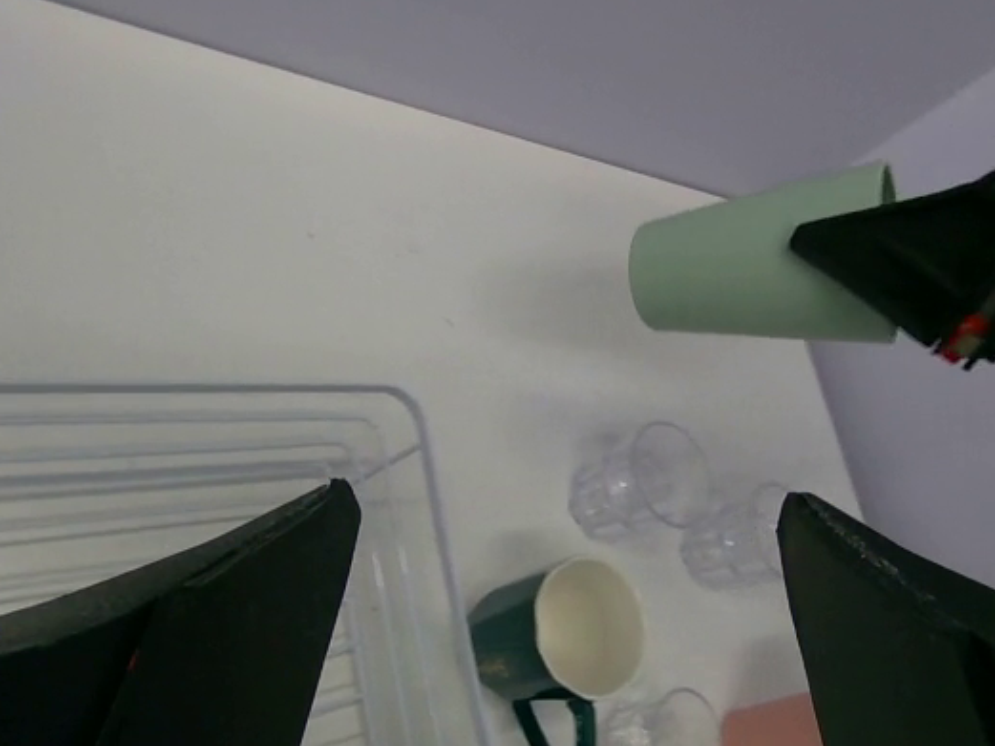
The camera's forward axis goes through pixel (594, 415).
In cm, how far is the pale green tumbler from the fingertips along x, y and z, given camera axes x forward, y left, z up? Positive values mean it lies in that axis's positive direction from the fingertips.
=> (22.1, -6.5, 9.1)
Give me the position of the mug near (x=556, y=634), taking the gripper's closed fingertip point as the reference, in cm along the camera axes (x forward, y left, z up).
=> (28.0, 1.6, -10.8)
